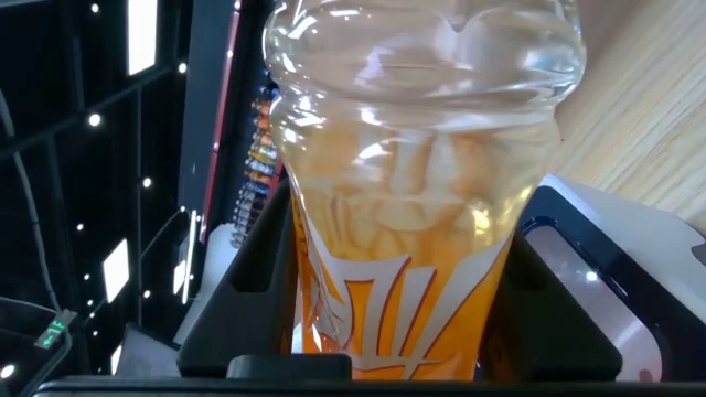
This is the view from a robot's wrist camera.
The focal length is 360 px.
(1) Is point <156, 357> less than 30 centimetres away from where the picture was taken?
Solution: No
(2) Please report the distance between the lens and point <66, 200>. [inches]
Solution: Approx. 114.2 inches
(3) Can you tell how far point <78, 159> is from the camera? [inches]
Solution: Approx. 113.4 inches
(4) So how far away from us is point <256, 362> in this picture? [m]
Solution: Approx. 0.061 metres
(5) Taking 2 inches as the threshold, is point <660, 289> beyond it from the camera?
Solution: Yes
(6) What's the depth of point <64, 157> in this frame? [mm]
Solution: Approx. 2752 millimetres
